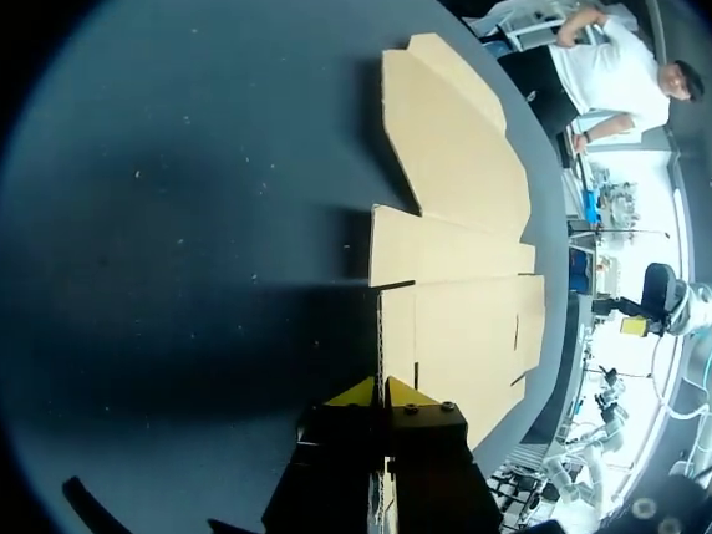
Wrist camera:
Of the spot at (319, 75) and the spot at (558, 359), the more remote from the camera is the spot at (558, 359).
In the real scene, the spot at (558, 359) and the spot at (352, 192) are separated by 685mm, point to point.
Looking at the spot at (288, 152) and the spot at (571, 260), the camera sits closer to the spot at (288, 152).
